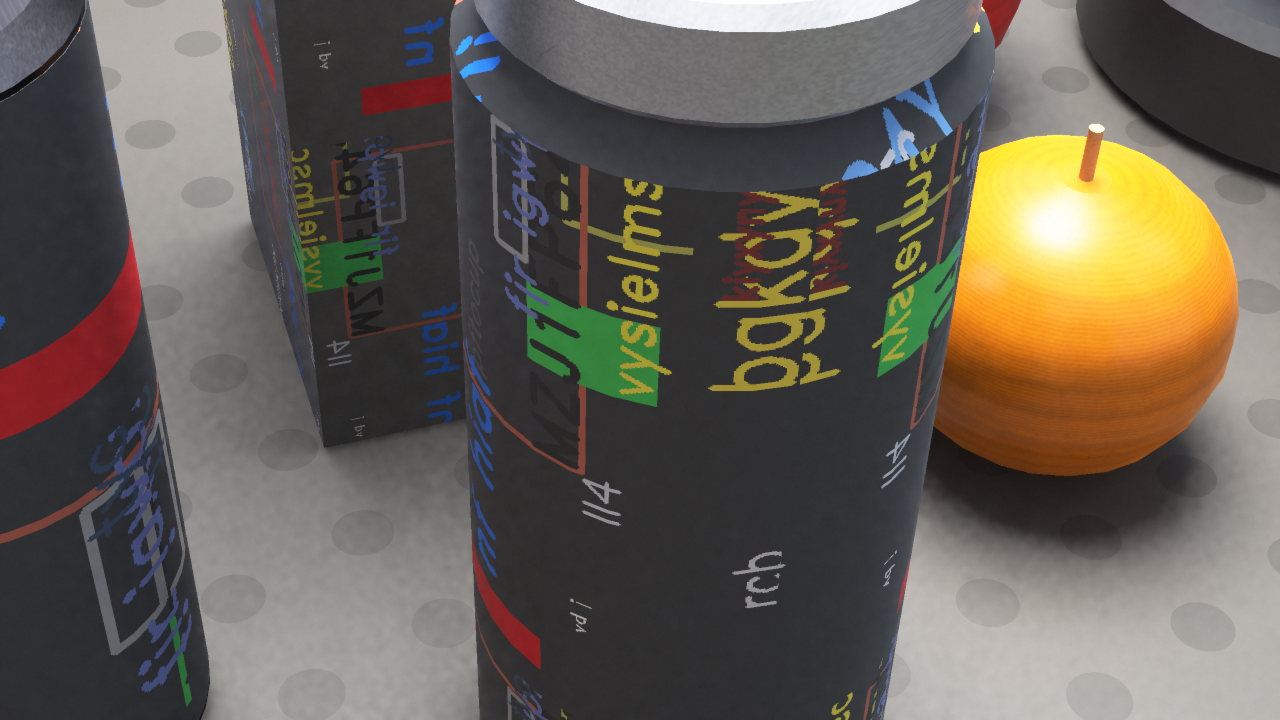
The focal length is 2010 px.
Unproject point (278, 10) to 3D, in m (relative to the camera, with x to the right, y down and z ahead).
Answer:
(-0.055, -0.053, 0.304)

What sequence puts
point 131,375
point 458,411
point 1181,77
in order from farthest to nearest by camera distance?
point 1181,77 > point 458,411 > point 131,375

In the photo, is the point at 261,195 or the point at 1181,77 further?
the point at 1181,77

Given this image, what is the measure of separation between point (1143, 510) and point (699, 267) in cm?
17.0

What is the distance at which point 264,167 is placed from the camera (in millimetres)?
367

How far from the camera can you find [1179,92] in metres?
0.436

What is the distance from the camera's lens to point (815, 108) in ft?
0.682

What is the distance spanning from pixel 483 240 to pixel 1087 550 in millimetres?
160

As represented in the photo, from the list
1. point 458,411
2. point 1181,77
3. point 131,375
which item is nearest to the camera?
point 131,375

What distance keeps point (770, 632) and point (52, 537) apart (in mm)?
95

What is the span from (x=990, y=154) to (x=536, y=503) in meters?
0.135

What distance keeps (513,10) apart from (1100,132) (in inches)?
5.87

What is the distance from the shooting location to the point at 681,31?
20.1 cm

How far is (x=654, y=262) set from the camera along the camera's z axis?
21.8 centimetres

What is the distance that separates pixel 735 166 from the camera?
0.210 m

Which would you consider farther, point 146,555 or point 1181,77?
point 1181,77

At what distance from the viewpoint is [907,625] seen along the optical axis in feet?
1.111

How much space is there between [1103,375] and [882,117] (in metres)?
0.129

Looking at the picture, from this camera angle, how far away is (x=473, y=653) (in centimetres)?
33.2

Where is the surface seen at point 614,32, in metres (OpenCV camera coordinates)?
(-0.003, -0.033, 0.204)

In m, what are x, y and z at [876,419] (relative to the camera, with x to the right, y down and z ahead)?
(0.028, 0.007, 0.242)

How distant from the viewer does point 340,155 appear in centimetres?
32.5
